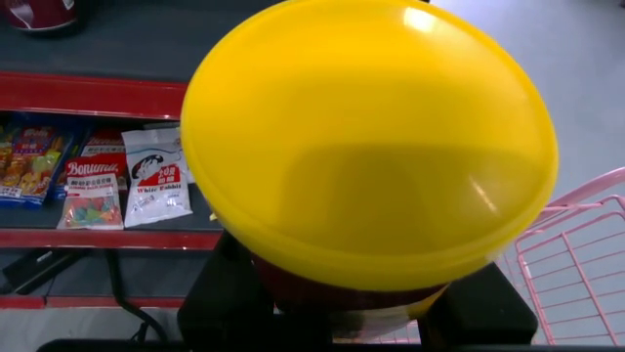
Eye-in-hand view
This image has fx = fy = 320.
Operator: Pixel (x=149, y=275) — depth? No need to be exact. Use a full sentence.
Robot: In camera coordinates, pixel (x=149, y=275) has a depth of 1.01 meters.
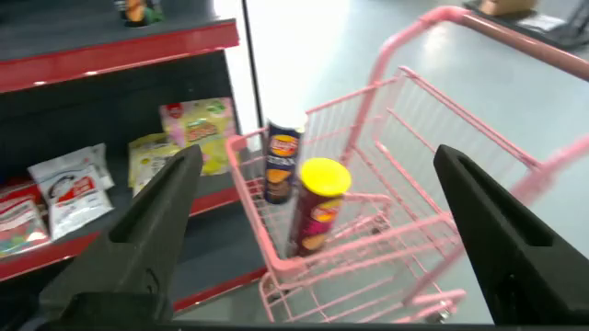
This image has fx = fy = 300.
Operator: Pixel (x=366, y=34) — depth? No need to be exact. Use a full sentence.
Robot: In camera coordinates, pixel (x=366, y=34) has a depth of 2.69 meters.
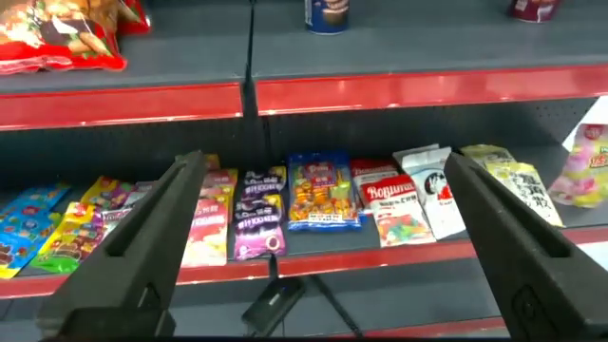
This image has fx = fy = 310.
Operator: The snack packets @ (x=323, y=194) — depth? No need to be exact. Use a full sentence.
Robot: In camera coordinates, the snack packets @ (x=323, y=194) has a depth of 0.72 meters.
